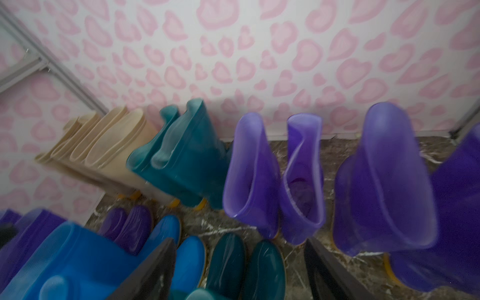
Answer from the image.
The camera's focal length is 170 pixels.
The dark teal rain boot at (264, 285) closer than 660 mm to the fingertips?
Yes.
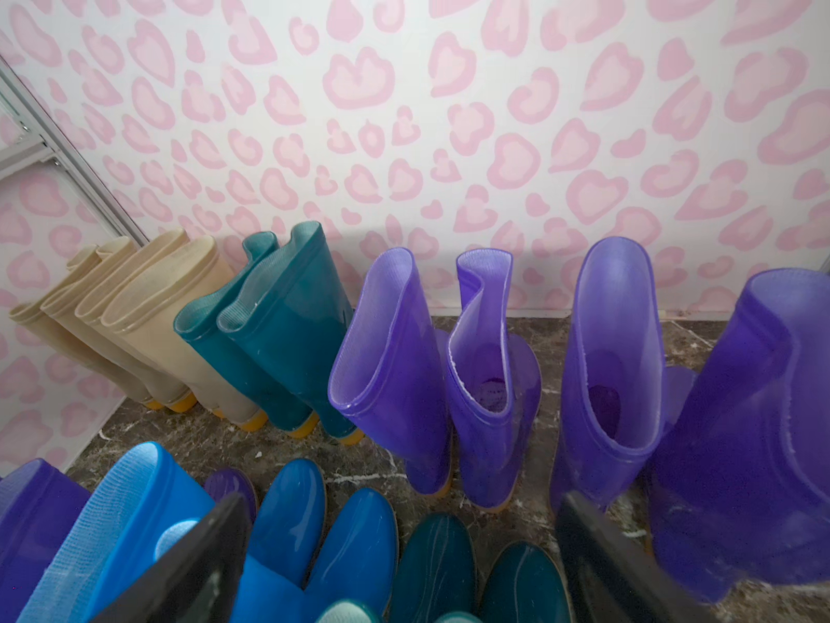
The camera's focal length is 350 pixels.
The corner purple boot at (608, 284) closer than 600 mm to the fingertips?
Yes.
